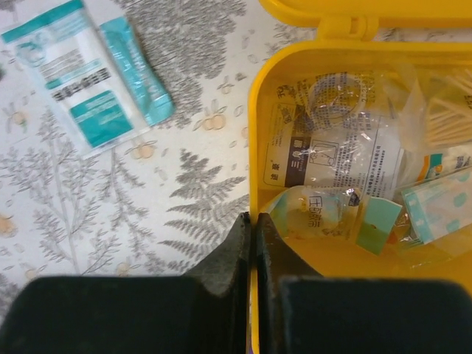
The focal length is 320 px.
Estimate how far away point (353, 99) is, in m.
0.196
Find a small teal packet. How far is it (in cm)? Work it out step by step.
Location: (152, 97)
Opposite edges: (123, 77), (147, 64)
Size in pixels = √((147 - 123)² + (77 - 64)²) = 27 px
True size ≈ 2.0 cm
Distance = focal length · true size / size in pixels = 320 · 2.0 / 27 = 23.7 cm
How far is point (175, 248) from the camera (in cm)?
27.2
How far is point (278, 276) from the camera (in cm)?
7.6
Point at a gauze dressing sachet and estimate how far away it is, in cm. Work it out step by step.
Location: (56, 43)
Opposite edges: (48, 95), (112, 62)
Size in pixels = √((112 - 48)² + (95 - 62)²) = 72 px
True size ≈ 5.2 cm
Distance = focal length · true size / size in pixels = 320 · 5.2 / 72 = 23.1 cm
